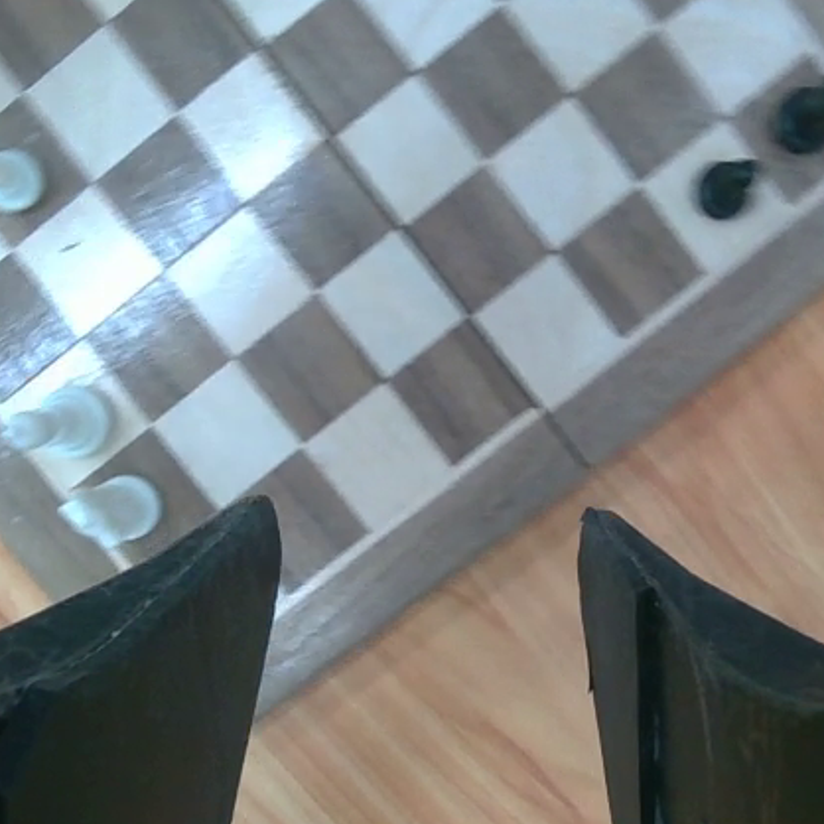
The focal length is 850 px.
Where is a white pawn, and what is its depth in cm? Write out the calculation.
Pixel: (115, 511)
Endpoints: (103, 484), (123, 543)
Apparent size = sqrt((123 - 103)^2 + (543 - 484)^2) = 62 px
Actual size: about 1.8 cm
Distance from the camera = focal length * actual size / apparent size = 850 * 1.8 / 62 = 24.7 cm
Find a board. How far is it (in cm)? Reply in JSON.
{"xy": [389, 284], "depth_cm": 23.3}
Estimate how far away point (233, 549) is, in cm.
11.9
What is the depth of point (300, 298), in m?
0.23
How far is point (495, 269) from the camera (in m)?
0.23
